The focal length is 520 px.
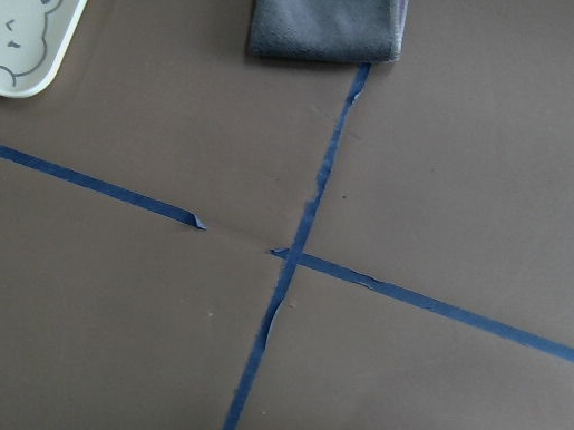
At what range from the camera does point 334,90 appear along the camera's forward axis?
16.56 inches

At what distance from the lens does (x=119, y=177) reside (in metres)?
0.412

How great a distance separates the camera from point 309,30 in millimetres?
409

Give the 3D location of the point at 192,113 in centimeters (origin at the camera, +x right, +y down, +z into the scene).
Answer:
(-7.7, -8.3, 41.9)

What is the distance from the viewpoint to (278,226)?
0.407m

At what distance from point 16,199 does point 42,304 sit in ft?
0.285

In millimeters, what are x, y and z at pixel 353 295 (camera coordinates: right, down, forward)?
(52, 63, 401)

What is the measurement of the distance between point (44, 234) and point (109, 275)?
63 mm

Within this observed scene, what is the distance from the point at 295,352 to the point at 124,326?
0.135 metres

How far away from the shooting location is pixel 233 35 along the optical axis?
1.400 feet

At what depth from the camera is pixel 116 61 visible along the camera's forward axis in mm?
424

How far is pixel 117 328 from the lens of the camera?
39.8cm

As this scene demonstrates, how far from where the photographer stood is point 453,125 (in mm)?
417

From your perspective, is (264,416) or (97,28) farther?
(97,28)

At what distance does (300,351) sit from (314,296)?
0.043 m

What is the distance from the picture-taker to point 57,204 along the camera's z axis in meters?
0.410

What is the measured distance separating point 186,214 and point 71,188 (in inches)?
3.74

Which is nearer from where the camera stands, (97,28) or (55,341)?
(55,341)

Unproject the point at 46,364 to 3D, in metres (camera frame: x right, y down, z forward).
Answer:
(-0.187, 0.116, 0.395)

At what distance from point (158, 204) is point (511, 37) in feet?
1.039
